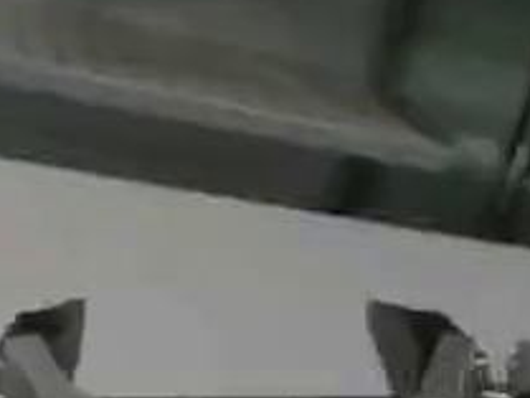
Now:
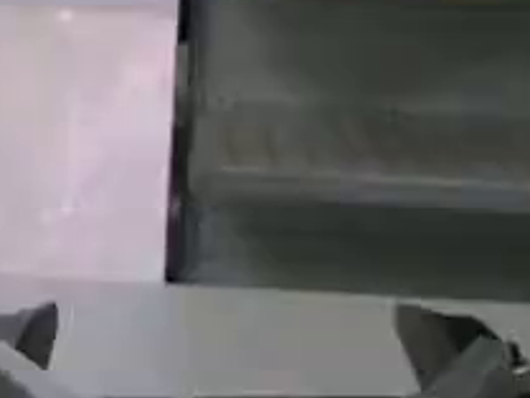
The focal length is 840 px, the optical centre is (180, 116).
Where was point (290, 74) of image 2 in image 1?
out of view
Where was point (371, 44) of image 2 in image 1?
out of view
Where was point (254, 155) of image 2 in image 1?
out of view
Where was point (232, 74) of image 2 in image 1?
out of view
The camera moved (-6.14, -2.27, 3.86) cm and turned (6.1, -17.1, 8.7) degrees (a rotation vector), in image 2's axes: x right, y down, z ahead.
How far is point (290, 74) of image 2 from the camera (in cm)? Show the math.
Match in image 1: out of view, so can't triangulate
Depth by eye ≈ 149.2 cm
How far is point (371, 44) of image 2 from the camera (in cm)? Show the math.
Match in image 1: out of view, so can't triangulate
Depth by eye ≈ 147.7 cm
